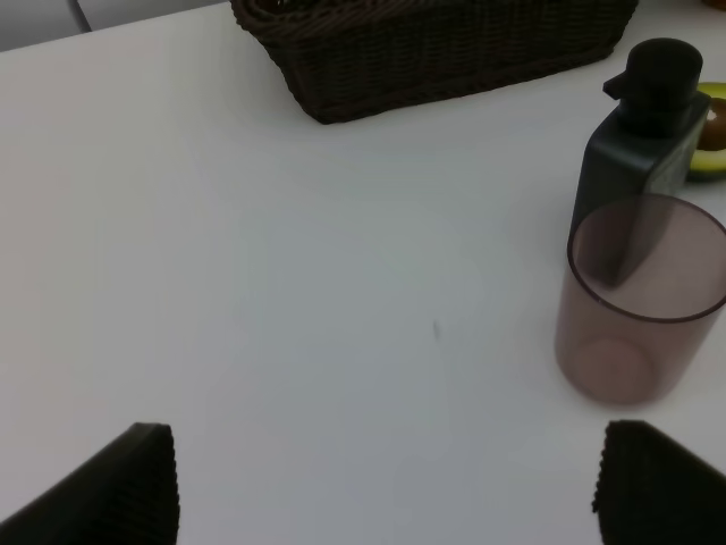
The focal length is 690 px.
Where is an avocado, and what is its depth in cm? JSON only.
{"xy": [709, 158], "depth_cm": 40.9}
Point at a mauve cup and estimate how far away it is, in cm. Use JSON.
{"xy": [643, 292], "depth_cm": 35.8}
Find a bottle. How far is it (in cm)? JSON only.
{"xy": [641, 148], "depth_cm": 32.5}
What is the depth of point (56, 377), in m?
0.404
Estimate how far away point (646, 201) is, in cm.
31.3
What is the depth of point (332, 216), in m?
0.454
